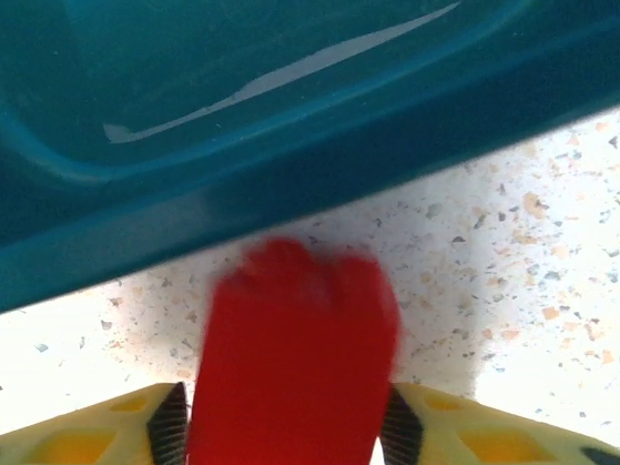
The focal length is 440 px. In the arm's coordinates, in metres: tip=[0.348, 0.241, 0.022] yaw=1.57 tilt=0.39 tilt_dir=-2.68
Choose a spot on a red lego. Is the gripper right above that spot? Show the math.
Red lego: at (297, 378)
Spot straight below the gripper: (283, 405)
Error right in the image ≈ 0.005 m
Error up in the image ≈ 0.010 m
Image right, in the arm's axes = (cos(yaw), sin(yaw)) = (cos(1.57), sin(1.57)) = (0.001, 1.000)
Image up, in the arm's axes = (-sin(yaw), cos(yaw)) = (-1.000, 0.001)
Move = error right × image right + error up × image up = 0.005 × (0.001, 1.000) + 0.010 × (-1.000, 0.001) = (-0.010, 0.005) m
New position = tip + move = (0.348, 0.241) + (-0.010, 0.005) = (0.338, 0.246) m
Distance to move = √((-0.010)² + 0.005²) = 0.011 m
Lined up (within 0.02 m)? 0.011 < 0.02, so yes
